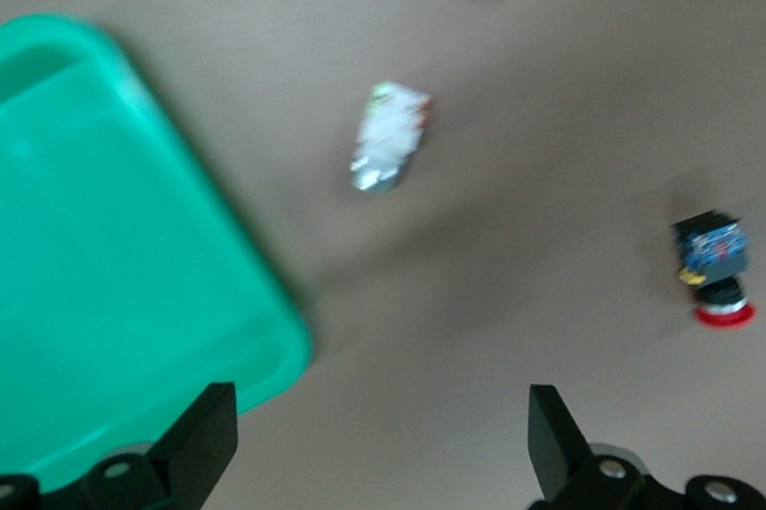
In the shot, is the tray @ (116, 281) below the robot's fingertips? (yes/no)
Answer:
no
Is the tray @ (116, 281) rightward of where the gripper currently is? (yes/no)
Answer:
no
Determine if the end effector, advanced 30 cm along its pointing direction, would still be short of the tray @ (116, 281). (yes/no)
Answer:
no
